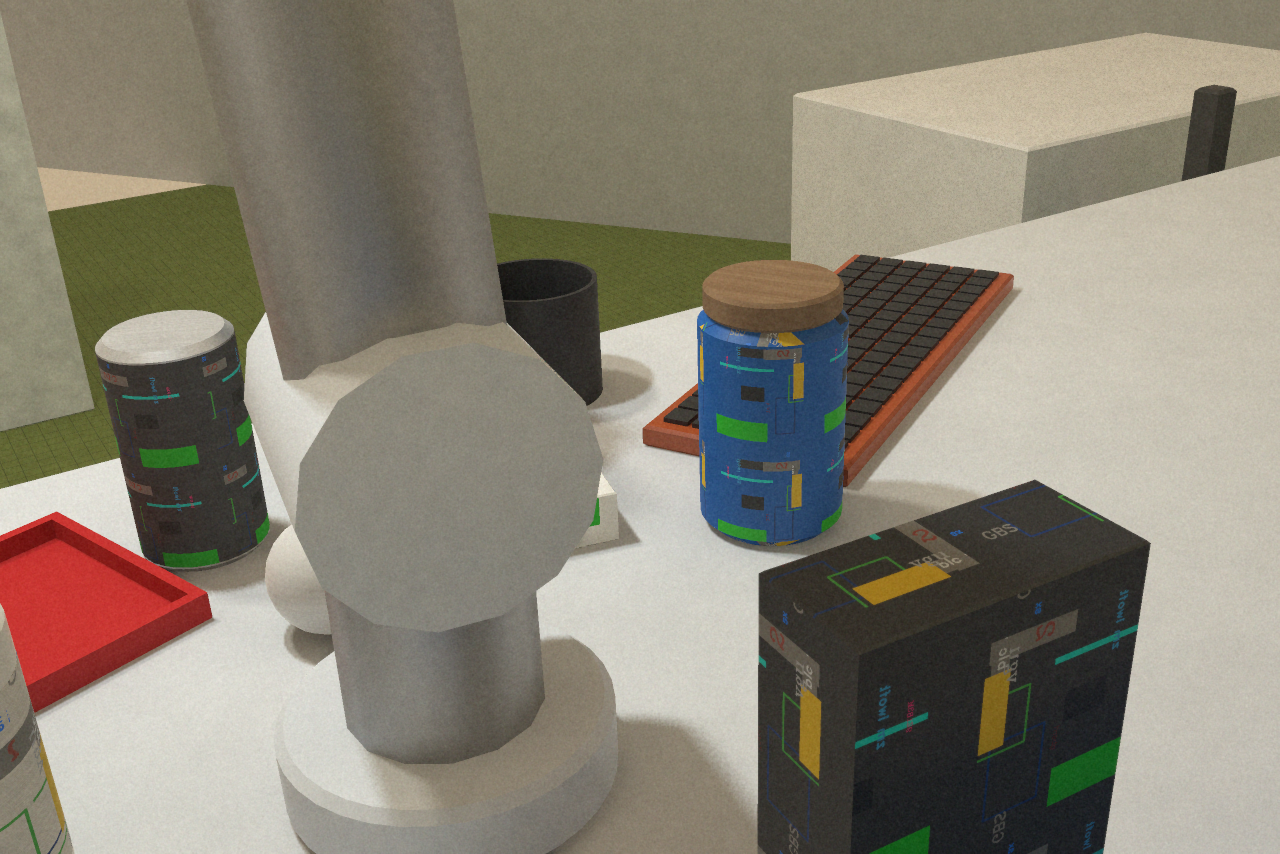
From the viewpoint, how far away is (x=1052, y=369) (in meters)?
0.866

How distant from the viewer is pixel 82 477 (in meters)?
0.773

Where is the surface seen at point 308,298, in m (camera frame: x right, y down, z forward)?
(-0.102, -0.039, 0.399)

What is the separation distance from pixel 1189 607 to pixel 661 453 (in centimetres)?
30.3

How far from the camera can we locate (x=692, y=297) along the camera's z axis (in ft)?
12.105

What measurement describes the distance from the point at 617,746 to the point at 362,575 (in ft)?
0.515

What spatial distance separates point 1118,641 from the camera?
0.346m

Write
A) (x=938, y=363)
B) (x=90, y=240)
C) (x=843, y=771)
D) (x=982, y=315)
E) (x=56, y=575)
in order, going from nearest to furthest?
(x=843, y=771) < (x=56, y=575) < (x=938, y=363) < (x=982, y=315) < (x=90, y=240)

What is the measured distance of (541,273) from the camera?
87.0 cm

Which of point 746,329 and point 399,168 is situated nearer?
point 399,168

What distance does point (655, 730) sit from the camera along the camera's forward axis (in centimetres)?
54.2

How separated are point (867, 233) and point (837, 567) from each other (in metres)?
1.564

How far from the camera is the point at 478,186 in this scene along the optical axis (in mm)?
415

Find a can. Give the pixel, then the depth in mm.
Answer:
[184, 438], 636 mm

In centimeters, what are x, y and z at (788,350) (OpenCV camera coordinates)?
(7.1, -3.6, 62.0)

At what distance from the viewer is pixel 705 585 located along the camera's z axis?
2.104ft

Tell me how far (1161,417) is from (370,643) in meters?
0.539
